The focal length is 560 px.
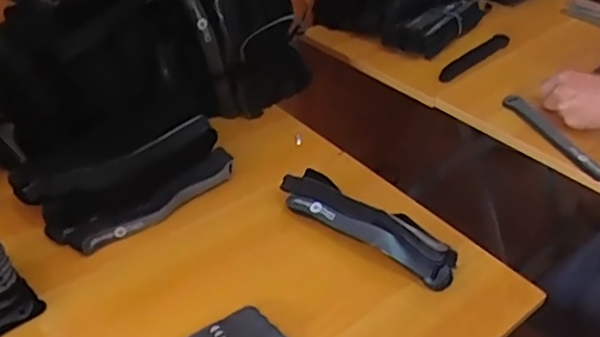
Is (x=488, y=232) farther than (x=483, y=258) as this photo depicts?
Yes

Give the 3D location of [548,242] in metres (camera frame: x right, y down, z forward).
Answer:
(0.583, 0.174, 1.313)

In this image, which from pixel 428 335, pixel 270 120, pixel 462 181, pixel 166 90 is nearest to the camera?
pixel 428 335

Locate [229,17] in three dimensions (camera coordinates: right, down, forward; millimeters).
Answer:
(-85, -183, 675)

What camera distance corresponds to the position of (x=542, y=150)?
29.28 inches

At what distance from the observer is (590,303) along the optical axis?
0.786 meters

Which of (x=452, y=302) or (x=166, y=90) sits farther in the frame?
(x=166, y=90)

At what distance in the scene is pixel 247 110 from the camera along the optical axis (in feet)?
2.550

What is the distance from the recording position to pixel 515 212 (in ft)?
4.141

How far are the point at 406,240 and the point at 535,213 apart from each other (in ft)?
2.645

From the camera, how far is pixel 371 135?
1.288m

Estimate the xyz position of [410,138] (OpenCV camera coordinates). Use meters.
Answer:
(0.239, -0.064, 1.208)

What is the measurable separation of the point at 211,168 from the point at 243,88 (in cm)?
14.9

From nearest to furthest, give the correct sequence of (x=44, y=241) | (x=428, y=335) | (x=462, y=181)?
(x=428, y=335) < (x=44, y=241) < (x=462, y=181)

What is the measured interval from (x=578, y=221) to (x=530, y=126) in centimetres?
55.5

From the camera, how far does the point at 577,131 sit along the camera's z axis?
765 millimetres

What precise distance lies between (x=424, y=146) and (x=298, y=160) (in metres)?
0.570

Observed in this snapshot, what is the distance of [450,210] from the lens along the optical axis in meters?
1.367

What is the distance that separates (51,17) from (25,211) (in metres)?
0.219

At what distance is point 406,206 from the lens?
66.3 cm

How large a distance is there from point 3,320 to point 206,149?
0.270 m

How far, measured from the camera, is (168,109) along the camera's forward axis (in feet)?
2.206

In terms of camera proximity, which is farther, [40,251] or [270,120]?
[270,120]
